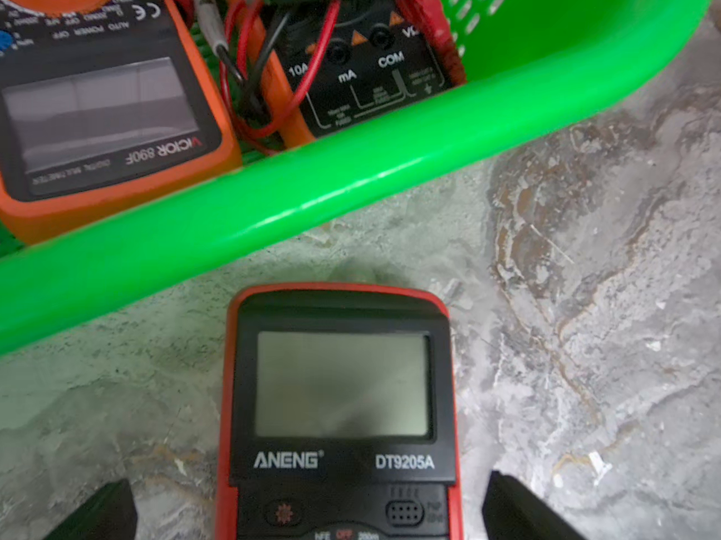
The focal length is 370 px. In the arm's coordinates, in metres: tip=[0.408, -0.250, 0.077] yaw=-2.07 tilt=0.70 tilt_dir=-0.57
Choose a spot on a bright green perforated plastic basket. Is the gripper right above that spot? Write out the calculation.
Bright green perforated plastic basket: pixel (572, 21)
Where the gripper would land: (305, 465)
Offset right in the image: about 0.082 m
Offset up in the image: about 0.126 m
Image right, in the arm's axes = (cos(yaw), sin(yaw)) = (cos(-2.07), sin(-2.07)) = (-0.479, -0.878)
Image up, in the arm's axes = (-sin(yaw), cos(yaw)) = (0.878, -0.479)
Move = offset right * image right + offset up * image up = 0.082 * (-0.479, -0.878) + 0.126 * (0.878, -0.479) = (0.071, -0.132) m
Target = tip + move = (0.408, -0.250) + (0.071, -0.132) = (0.479, -0.382) m
Length of the move = sqrt(0.071^2 + (-0.132)^2) = 0.150 m
Lined up (within 0.02 m)? 0.150 >= 0.02, so no
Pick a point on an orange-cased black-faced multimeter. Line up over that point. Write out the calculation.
Orange-cased black-faced multimeter: pixel (338, 520)
Where the gripper would land: (305, 465)
Offset right in the image: about 0.011 m
Offset up in the image: about -0.016 m
Image right, in the arm's axes = (cos(yaw), sin(yaw)) = (cos(-2.07), sin(-2.07)) = (-0.479, -0.878)
Image up, in the arm's axes = (-sin(yaw), cos(yaw)) = (0.878, -0.479)
Move = offset right * image right + offset up * image up = 0.011 * (-0.479, -0.878) + (-0.016) * (0.878, -0.479) = (-0.019, -0.002) m
Target = tip + move = (0.408, -0.250) + (-0.019, -0.002) = (0.389, -0.252) m
Length of the move = sqrt((-0.019)^2 + (-0.002)^2) = 0.019 m
Lined up before the move (within 0.02 m)? 0.019 < 0.02, so yes
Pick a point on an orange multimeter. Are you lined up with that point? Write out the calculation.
Orange multimeter: pixel (97, 117)
Where the gripper would land: (305, 465)
Offset right in the image: about -0.068 m
Offset up in the image: about 0.103 m
Image right, in the arm's axes = (cos(yaw), sin(yaw)) = (cos(-2.07), sin(-2.07)) = (-0.479, -0.878)
Image up, in the arm's axes = (-sin(yaw), cos(yaw)) = (0.878, -0.479)
Move = offset right * image right + offset up * image up = -0.068 * (-0.479, -0.878) + 0.103 * (0.878, -0.479) = (0.123, 0.010) m
Target = tip + move = (0.408, -0.250) + (0.123, 0.010) = (0.531, -0.240) m
Length of the move = sqrt(0.123^2 + 0.010^2) = 0.123 m
Lined up (within 0.02 m)? 0.123 >= 0.02, so no
